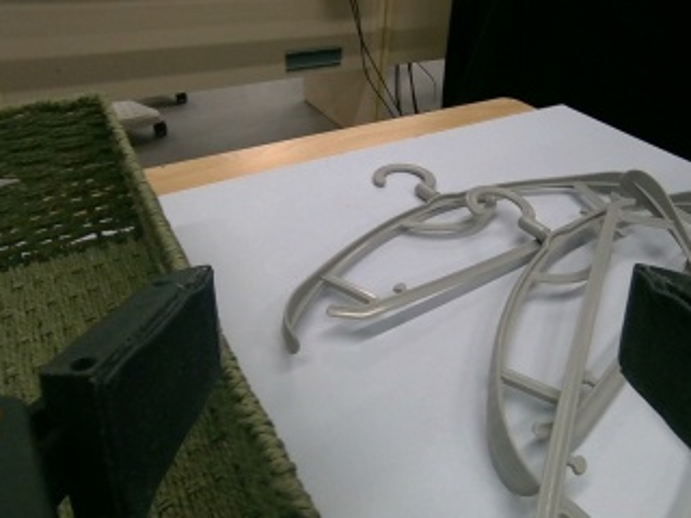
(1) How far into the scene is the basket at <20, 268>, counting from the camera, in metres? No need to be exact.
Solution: 0.35 metres
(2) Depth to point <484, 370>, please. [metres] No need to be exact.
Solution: 0.30 metres
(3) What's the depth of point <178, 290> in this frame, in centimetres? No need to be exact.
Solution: 8 centimetres
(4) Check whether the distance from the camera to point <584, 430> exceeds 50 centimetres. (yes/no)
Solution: no
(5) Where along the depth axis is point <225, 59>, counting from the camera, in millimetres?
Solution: 1433 millimetres
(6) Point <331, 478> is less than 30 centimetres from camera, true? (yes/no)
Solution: yes
